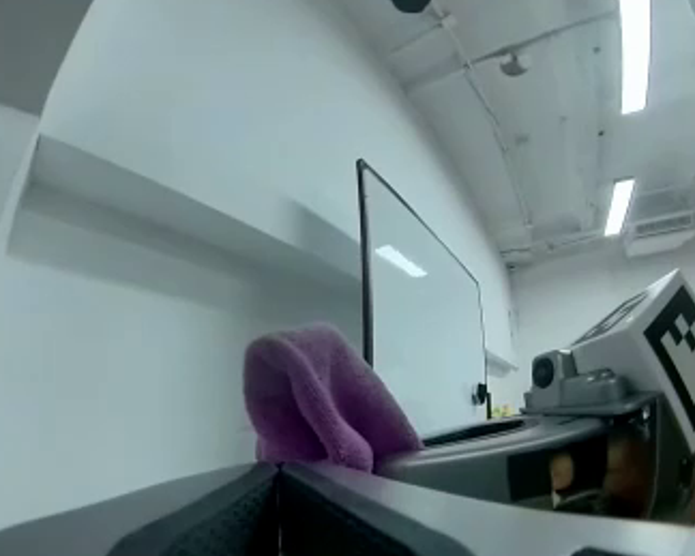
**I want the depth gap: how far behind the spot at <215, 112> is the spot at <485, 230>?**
126.2 inches.

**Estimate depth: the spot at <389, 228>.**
34.6 inches.

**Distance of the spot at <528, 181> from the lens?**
132.3 inches.

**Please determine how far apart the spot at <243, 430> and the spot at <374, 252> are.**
21.1 inches.

